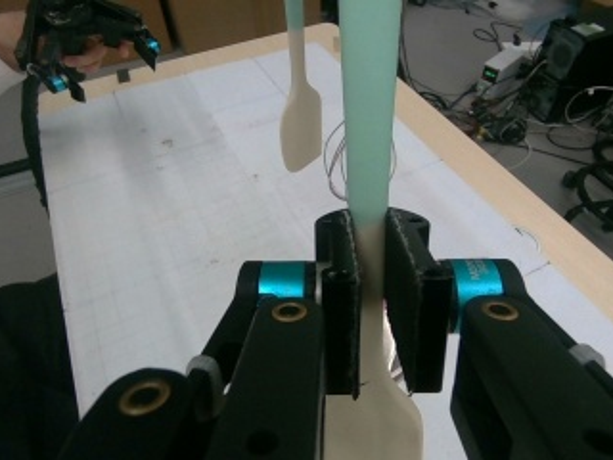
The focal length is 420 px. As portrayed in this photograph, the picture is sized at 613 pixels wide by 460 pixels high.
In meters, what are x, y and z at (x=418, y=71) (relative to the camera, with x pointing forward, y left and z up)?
(1.892, -0.518, 0.730)

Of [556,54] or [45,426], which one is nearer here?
[45,426]

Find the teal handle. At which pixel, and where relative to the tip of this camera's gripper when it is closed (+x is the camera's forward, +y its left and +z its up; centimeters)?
(370,135), offset (-2.3, 0.0, 2.7)

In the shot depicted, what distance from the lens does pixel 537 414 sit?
0.048 metres

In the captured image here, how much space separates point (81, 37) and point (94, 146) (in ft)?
0.560

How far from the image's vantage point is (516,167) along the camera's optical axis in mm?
1475

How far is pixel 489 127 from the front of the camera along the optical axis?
5.148 feet

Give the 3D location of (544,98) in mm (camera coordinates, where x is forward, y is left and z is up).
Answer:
(1572, -932, 513)

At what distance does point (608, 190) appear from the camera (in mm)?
1348

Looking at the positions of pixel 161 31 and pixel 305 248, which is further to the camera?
pixel 161 31

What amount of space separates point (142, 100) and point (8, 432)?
49.3 cm

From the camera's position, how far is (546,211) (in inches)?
20.73

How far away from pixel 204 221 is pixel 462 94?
157.5cm

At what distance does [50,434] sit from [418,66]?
1.934 m

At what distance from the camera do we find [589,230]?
1259mm

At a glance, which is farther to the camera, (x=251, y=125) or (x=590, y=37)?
(x=590, y=37)

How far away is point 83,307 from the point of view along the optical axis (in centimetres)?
45.3

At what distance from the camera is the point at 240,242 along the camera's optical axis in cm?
50.1

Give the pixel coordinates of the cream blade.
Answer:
(380, 424)
